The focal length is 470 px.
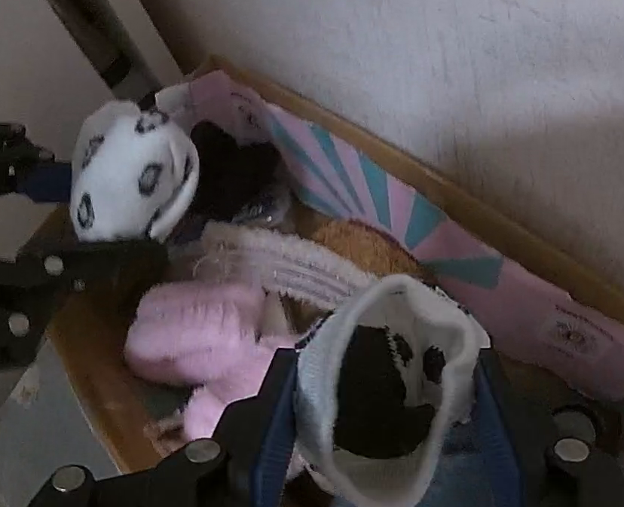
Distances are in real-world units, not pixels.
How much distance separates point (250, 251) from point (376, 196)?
7.1cm

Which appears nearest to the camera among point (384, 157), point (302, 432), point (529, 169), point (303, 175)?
point (302, 432)

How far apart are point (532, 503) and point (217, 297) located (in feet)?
0.638

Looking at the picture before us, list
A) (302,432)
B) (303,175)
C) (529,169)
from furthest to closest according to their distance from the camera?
1. (303,175)
2. (529,169)
3. (302,432)

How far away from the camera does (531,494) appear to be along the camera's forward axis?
6.4 centimetres

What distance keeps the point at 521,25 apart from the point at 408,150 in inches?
3.52

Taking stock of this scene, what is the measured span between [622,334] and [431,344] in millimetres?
91

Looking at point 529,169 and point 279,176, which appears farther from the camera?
point 279,176

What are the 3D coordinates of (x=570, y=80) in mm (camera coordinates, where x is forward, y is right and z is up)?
(105, 69, 47)

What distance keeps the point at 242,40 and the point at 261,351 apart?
0.161 metres

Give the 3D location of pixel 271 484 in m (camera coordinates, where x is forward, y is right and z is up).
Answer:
(0.079, -0.009, -0.043)

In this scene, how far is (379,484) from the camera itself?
0.102 m

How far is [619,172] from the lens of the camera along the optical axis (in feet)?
0.370

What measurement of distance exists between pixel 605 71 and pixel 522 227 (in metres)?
0.082

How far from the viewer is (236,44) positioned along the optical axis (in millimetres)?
238

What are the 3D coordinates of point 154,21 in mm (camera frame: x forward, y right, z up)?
(310, -127, 174)

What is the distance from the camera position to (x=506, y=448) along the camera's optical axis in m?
0.076

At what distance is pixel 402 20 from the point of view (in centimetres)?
13.6

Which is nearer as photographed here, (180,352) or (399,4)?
(399,4)

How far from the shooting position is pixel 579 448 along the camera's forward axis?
0.068m

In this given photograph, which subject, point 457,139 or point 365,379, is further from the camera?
point 457,139

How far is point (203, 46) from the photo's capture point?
0.272 m

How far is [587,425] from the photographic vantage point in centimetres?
17.0
